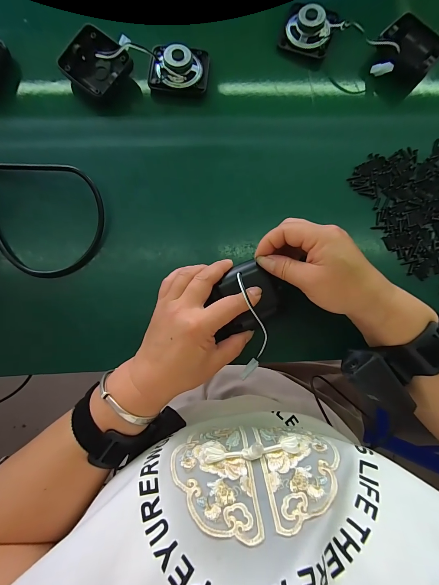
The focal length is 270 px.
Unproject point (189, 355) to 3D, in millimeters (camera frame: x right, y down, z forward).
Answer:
(-25, 53, 223)

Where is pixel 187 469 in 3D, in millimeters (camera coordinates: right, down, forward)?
(-25, 137, 208)

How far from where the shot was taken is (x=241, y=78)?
355mm

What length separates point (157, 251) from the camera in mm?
297

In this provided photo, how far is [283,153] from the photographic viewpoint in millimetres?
327

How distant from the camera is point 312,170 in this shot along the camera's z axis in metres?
0.326

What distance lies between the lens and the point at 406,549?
0.164m

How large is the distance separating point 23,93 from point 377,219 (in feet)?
1.511

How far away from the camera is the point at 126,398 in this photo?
227 mm

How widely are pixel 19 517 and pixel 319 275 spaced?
312 millimetres

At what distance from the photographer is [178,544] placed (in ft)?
0.539

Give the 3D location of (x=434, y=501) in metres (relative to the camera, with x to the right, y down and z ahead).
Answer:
(0.151, 0.148, 0.189)

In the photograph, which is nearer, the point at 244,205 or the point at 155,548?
the point at 155,548

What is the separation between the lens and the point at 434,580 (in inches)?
5.94

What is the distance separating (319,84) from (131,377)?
41.9 cm

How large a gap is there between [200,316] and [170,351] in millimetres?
38

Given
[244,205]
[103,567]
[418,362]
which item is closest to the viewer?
[103,567]

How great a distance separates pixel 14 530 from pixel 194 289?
24.1 cm

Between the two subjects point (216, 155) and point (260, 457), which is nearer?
point (260, 457)

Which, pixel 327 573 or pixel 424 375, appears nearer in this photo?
pixel 327 573

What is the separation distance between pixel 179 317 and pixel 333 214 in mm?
221

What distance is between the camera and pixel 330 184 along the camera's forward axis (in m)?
0.321

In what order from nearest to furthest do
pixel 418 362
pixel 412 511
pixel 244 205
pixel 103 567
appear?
1. pixel 103 567
2. pixel 412 511
3. pixel 418 362
4. pixel 244 205
